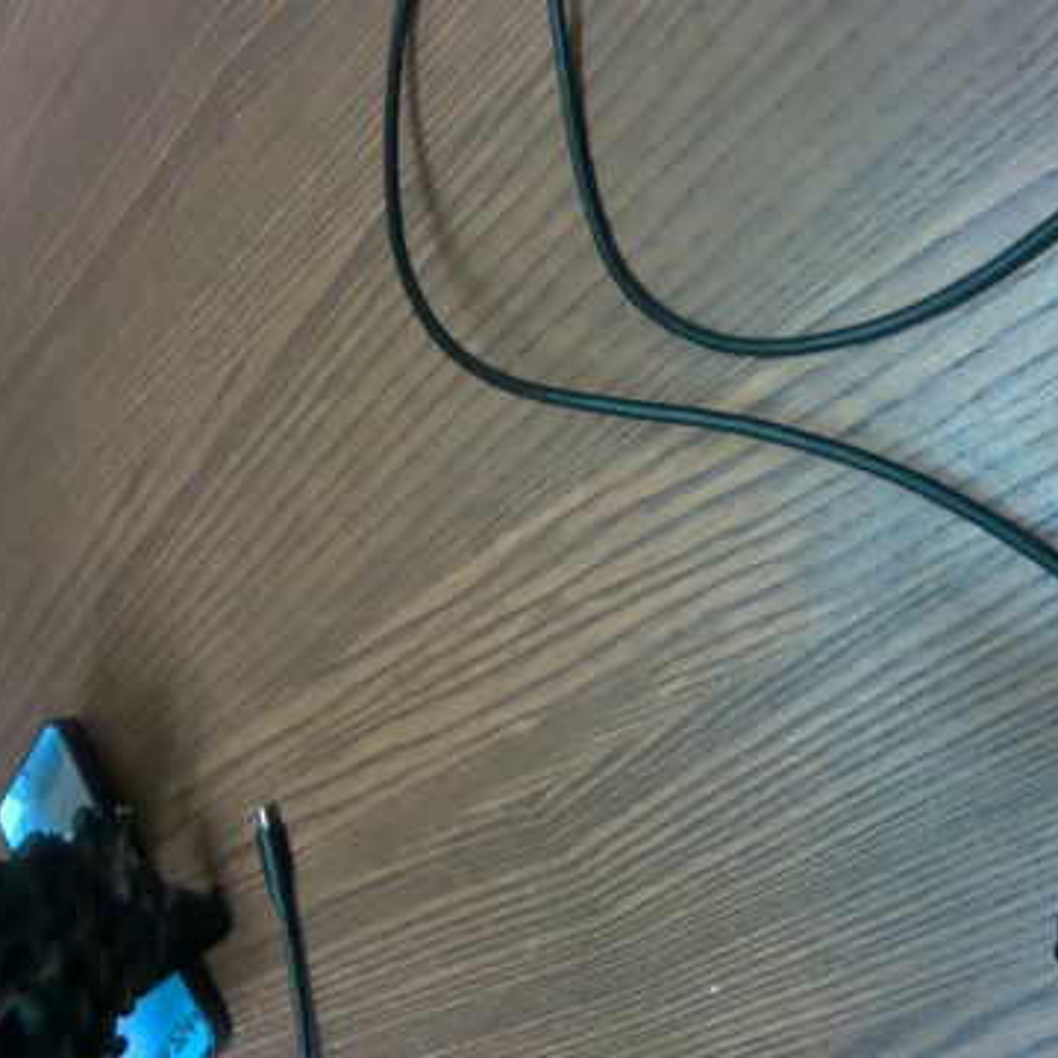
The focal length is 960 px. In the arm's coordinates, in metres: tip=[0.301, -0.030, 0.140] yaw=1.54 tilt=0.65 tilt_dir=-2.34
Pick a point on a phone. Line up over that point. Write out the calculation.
Phone: pixel (166, 1015)
Where the gripper would land: (945, 667)
Offset right in the image: about -0.283 m
Offset up in the image: about -0.155 m
Image right, in the arm's axes = (cos(yaw), sin(yaw)) = (cos(1.54), sin(1.54)) = (0.031, 1.000)
Image up, in the arm's axes = (-sin(yaw), cos(yaw)) = (-1.000, 0.031)
Move = offset right * image right + offset up * image up = -0.283 * (0.031, 1.000) + (-0.155) * (-1.000, 0.031) = (0.146, -0.288) m
New position = tip + move = (0.301, -0.030) + (0.146, -0.288) = (0.447, -0.318) m
Distance to move = sqrt(0.146^2 + (-0.288)^2) = 0.323 m
Lined up to begin with (within 0.02 m)? 0.323 >= 0.02, so no
